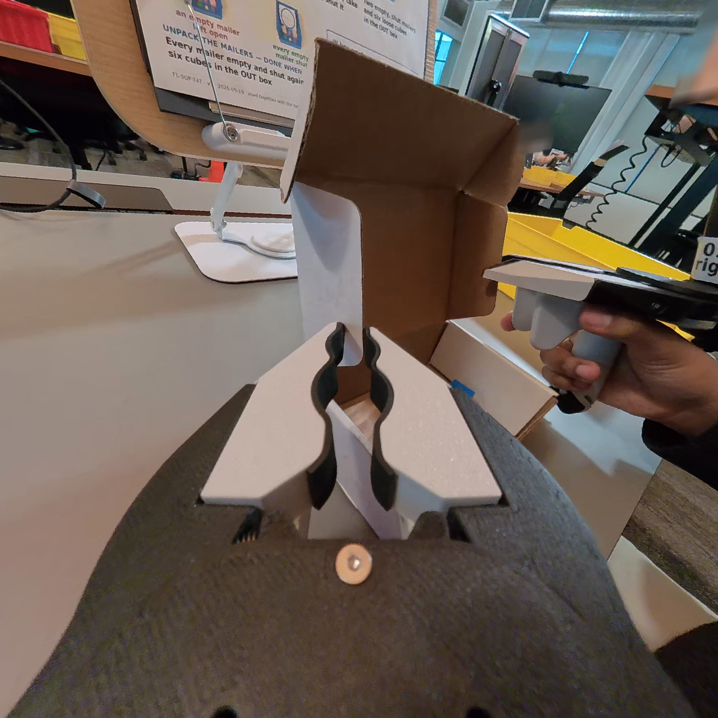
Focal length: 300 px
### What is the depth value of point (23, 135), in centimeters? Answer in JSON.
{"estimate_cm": 249.0}

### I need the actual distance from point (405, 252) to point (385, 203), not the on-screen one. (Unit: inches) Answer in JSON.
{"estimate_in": 1.4}

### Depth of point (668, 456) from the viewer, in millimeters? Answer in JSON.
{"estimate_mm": 250}

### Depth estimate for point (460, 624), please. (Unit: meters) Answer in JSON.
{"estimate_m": 0.044}

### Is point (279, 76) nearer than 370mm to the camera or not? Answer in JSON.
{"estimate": true}

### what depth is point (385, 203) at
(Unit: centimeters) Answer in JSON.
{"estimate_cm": 18.1}

